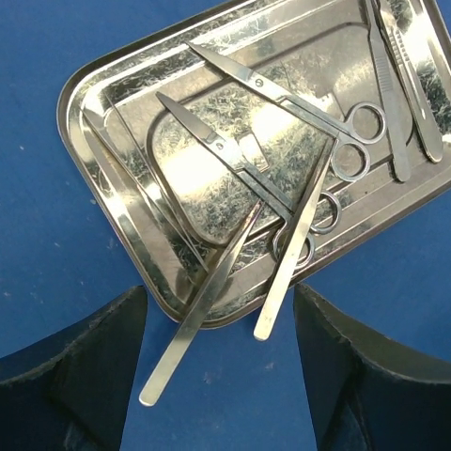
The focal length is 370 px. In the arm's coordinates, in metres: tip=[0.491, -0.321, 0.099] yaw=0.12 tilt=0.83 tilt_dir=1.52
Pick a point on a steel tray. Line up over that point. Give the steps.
Steel tray: at (173, 216)
Where the gripper would land: (203, 267)
Offset right in the image ≈ -0.017 m
Offset up in the image ≈ 0.030 m
Image right, in the arm's axes = (cos(yaw), sin(yaw)) = (cos(0.12), sin(0.12)) = (0.993, 0.120)
Image up, in the arm's axes = (-sin(yaw), cos(yaw)) = (-0.120, 0.993)
Move = offset right × image right + offset up × image up = -0.017 × (0.993, 0.120) + 0.030 × (-0.120, 0.993) = (-0.020, 0.028) m
Target = tip + move = (0.491, -0.321) + (-0.020, 0.028) = (0.471, -0.293) m
Distance to move = √((-0.020)² + 0.028²) = 0.034 m
Lined up before the move (within 0.02 m)? 0.034 ≥ 0.02, so no
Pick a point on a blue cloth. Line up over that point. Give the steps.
Blue cloth: at (29, 256)
Where the gripper would land: (203, 267)
Offset right in the image ≈ -0.096 m
Offset up in the image ≈ 0.009 m
Image right, in the arm's axes = (cos(yaw), sin(yaw)) = (cos(0.12), sin(0.12)) = (0.993, 0.120)
Image up, in the arm's axes = (-sin(yaw), cos(yaw)) = (-0.120, 0.993)
Move = offset right × image right + offset up × image up = -0.096 × (0.993, 0.120) + 0.009 × (-0.120, 0.993) = (-0.096, -0.003) m
Target = tip + move = (0.491, -0.321) + (-0.096, -0.003) = (0.395, -0.324) m
Distance to move = √((-0.096)² + (-0.003)²) = 0.096 m
Lined up before the move (within 0.02 m)? 0.096 ≥ 0.02, so no
